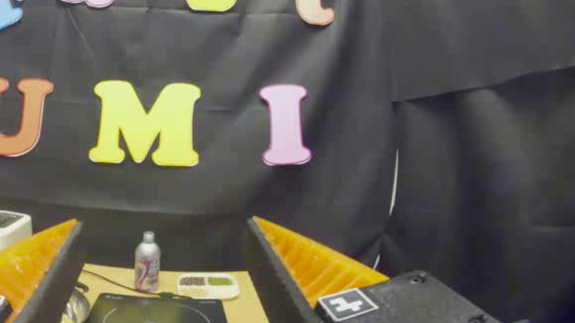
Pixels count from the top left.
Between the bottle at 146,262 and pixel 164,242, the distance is 28 centimeters.
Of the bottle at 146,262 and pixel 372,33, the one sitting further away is pixel 372,33.
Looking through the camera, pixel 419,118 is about 109 centimeters away.
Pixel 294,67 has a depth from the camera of 112 centimeters.
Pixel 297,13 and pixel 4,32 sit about 117 centimeters from each other.
